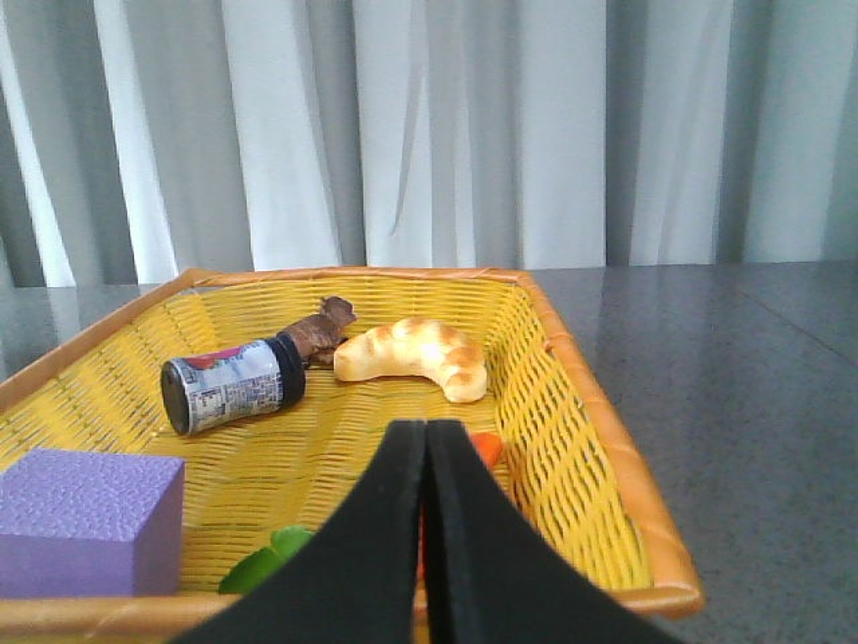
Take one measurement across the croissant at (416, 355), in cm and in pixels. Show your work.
Physical size: about 10.4 cm
Opposite edges: (346, 341), (485, 369)
Size in pixels = sqrt((485 - 346)^2 + (369 - 341)^2) = 142 px
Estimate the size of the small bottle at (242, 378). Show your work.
Physical size: about 8.4 cm
Opposite edges: (163, 402), (301, 362)
Size in pixels = sqrt((301 - 163)^2 + (402 - 362)^2) = 144 px
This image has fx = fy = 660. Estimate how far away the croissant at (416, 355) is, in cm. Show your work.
Distance = focal length * physical size / size in pixels = 660 * 10.4 / 142 = 48.3 cm
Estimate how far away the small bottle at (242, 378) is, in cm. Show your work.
Distance = focal length * physical size / size in pixels = 660 * 8.4 / 144 = 38.5 cm
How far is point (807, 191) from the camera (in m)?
0.744
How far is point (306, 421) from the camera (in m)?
0.421
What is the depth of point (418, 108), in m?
0.697
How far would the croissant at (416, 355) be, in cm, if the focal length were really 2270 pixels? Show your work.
Distance = focal length * physical size / size in pixels = 2270 * 10.4 / 142 = 166.3 cm
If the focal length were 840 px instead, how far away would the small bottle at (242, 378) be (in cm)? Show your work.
Distance = focal length * physical size / size in pixels = 840 * 8.4 / 144 = 49.0 cm
